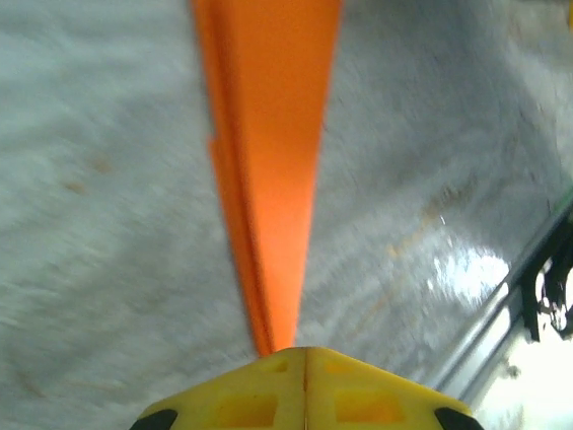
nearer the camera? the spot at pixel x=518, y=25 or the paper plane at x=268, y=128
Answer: The paper plane at x=268, y=128.
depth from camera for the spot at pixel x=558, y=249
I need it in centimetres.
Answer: 29.0 cm.
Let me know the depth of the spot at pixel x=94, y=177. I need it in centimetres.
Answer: 9.8 cm.
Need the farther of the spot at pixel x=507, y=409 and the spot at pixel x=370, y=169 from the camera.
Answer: The spot at pixel x=507, y=409.
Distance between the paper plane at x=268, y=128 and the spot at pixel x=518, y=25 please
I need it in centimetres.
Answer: 17.9 cm.
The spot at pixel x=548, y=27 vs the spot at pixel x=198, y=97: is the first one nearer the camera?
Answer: No.
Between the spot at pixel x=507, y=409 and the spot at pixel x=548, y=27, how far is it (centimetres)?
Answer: 27.1 cm.
